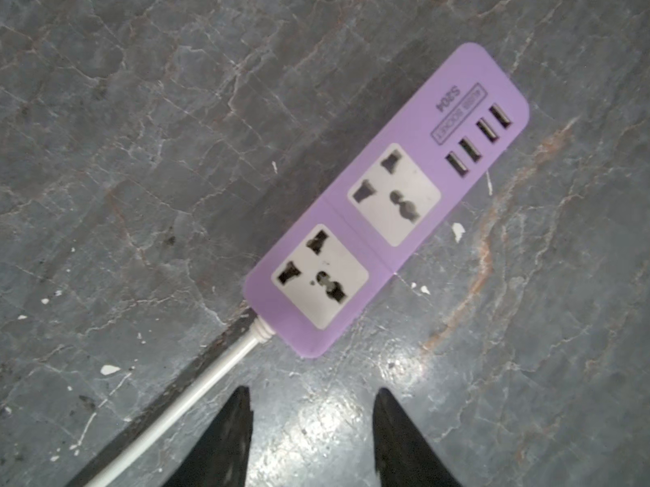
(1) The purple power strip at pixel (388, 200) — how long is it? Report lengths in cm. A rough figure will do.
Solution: 16 centimetres
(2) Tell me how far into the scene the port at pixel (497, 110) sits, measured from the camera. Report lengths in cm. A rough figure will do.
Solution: 14 centimetres
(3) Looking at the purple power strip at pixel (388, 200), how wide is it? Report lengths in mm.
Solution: 50 millimetres
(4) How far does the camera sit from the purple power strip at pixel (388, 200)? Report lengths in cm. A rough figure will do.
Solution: 13 centimetres
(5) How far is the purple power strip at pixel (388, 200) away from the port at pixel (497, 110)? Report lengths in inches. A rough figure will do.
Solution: 3 inches
